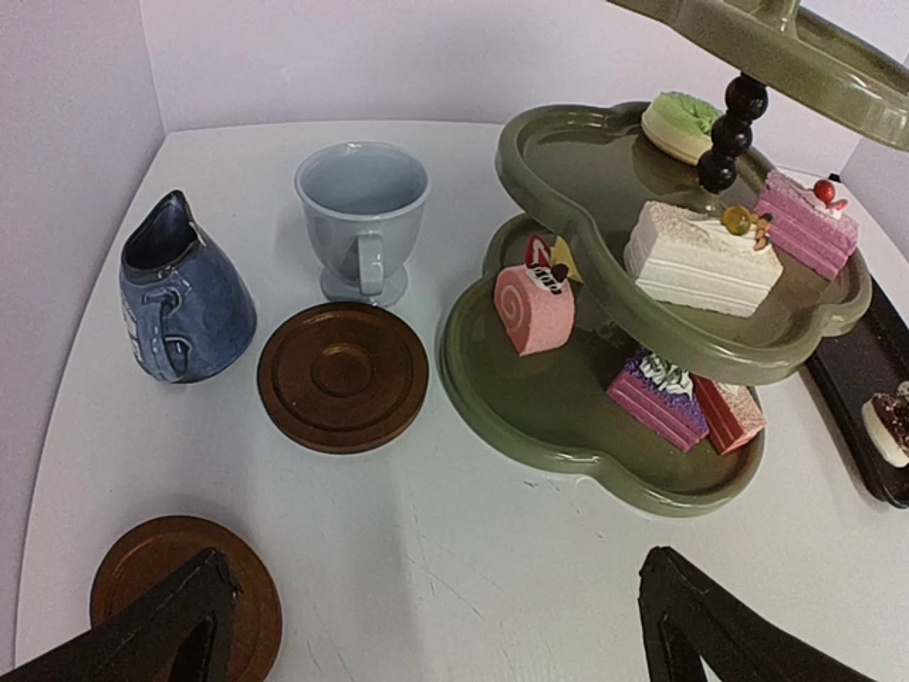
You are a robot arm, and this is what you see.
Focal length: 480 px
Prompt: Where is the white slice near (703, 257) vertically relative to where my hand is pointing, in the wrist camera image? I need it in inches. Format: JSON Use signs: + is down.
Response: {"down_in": -1.6}

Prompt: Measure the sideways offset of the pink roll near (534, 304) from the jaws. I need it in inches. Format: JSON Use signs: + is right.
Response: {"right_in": 2.3}

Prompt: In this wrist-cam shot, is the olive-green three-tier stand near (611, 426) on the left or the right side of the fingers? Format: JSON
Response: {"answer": "right"}

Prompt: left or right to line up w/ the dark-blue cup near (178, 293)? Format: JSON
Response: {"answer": "left"}

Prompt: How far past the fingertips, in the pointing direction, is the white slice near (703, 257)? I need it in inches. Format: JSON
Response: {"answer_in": 4.4}

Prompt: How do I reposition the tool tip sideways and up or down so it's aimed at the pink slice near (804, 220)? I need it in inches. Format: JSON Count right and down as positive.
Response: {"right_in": 8.1, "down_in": -2.1}

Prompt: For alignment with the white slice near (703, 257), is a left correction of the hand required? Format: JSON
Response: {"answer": false}

